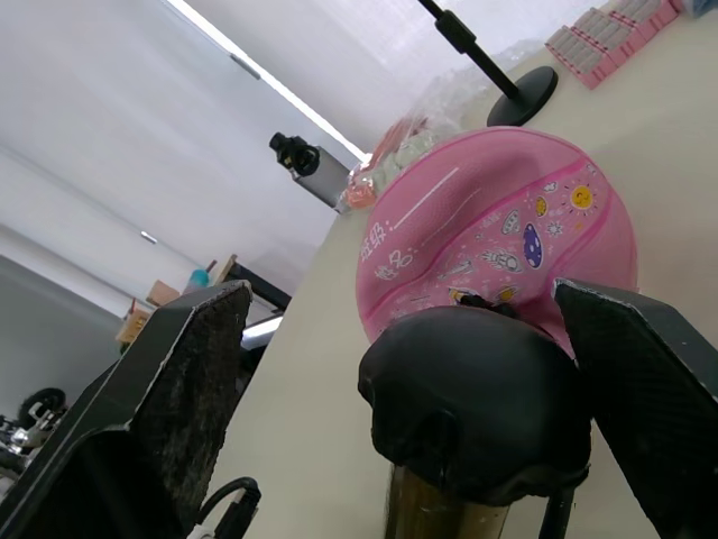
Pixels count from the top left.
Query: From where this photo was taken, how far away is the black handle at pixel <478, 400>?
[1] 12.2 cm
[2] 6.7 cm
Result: [2] 6.7 cm
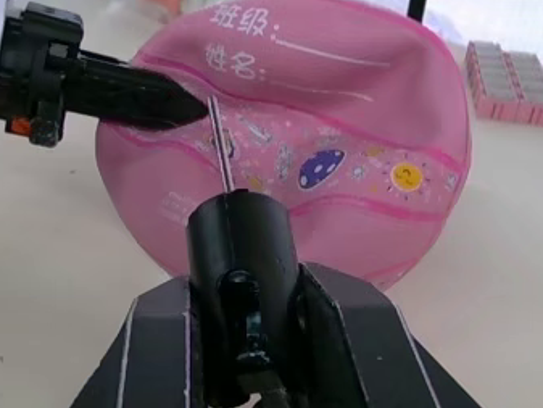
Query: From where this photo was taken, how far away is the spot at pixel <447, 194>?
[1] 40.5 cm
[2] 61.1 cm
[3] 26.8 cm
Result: [3] 26.8 cm
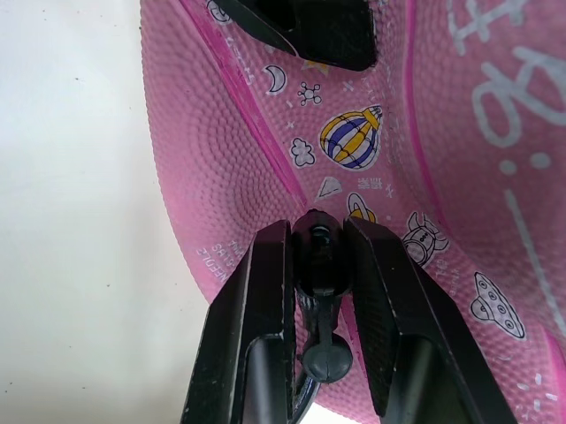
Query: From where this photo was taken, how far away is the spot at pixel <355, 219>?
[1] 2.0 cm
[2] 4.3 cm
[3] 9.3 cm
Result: [3] 9.3 cm
